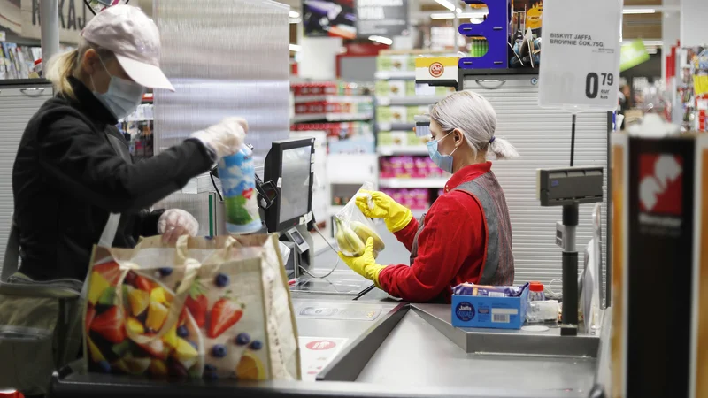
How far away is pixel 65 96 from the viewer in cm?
206

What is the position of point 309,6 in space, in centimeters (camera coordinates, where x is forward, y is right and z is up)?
(1305, -76, 325)

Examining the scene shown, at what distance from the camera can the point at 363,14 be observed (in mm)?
12398

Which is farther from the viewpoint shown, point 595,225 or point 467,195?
point 467,195

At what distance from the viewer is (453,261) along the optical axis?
277 centimetres

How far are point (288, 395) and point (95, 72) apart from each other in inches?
40.4

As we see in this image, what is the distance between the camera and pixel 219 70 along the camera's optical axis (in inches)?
127

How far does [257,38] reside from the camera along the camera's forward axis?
3.67m

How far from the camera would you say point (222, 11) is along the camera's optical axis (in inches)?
127

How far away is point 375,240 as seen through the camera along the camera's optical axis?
3.24 metres

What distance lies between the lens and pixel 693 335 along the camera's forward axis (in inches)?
52.7

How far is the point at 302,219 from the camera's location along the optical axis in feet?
11.7

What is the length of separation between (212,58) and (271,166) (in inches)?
19.6

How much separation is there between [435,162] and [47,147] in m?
1.65

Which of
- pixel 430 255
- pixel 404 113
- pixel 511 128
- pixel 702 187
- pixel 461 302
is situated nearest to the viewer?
pixel 702 187

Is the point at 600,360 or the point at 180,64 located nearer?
the point at 600,360

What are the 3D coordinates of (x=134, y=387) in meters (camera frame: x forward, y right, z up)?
(1.74, -0.49, -0.42)

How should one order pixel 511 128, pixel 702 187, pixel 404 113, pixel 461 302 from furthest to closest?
pixel 404 113, pixel 511 128, pixel 461 302, pixel 702 187

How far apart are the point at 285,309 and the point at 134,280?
350 millimetres

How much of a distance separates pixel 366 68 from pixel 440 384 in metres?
21.4

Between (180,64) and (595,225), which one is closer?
(595,225)

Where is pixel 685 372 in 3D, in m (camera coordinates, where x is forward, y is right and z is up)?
(1.35, 0.58, -0.30)

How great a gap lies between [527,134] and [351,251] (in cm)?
94
